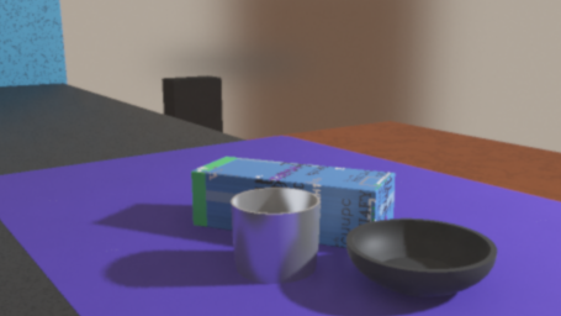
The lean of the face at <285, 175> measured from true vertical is 89 degrees.
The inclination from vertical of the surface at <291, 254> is 3 degrees.
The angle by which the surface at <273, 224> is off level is 90 degrees.
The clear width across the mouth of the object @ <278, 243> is 56 mm.
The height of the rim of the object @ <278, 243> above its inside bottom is 41 mm.
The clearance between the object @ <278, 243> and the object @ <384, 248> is 19 mm.
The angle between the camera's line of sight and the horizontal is 13 degrees.
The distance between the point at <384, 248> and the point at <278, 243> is 84 mm.
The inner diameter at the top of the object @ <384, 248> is 85 mm.
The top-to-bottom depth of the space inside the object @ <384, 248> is 22 mm.
